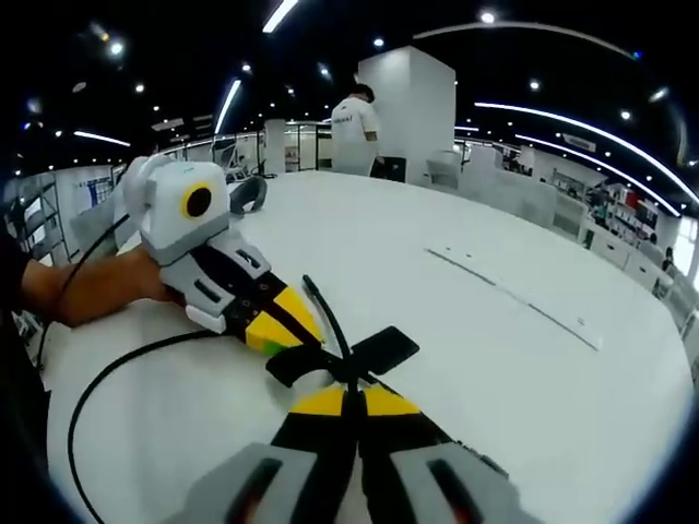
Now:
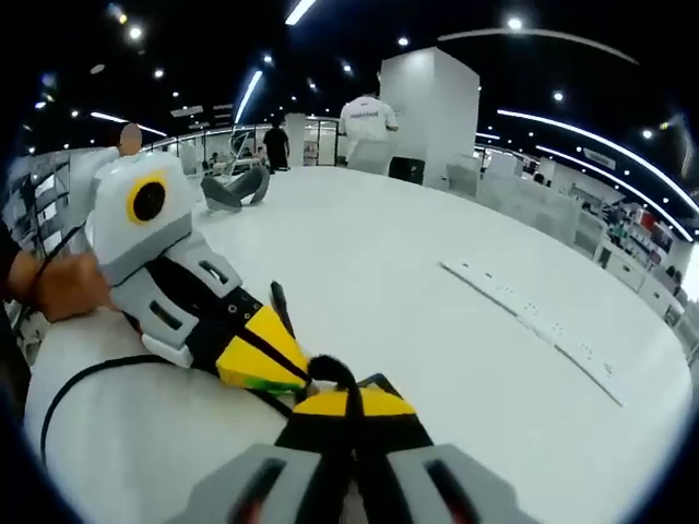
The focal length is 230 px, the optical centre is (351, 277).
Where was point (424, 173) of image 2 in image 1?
[406, 170]
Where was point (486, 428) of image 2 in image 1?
[481, 361]
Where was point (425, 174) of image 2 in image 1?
[407, 171]
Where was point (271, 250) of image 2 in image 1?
[284, 248]
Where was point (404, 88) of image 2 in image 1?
[381, 88]
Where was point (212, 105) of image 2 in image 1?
[192, 117]
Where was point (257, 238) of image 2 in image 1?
[267, 240]
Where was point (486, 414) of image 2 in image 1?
[479, 352]
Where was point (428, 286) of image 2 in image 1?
[421, 267]
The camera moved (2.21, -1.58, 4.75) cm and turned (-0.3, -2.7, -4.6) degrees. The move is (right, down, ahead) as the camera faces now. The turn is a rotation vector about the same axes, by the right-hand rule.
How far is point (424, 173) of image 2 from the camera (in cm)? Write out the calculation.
Match in image 1: (406, 170)
Lens distortion: too large to triangulate
Depth ≈ 225.7 cm
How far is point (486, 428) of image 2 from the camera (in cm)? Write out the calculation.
Match in image 1: (481, 361)
Lens distortion: too large to triangulate
Depth ≈ 9.4 cm
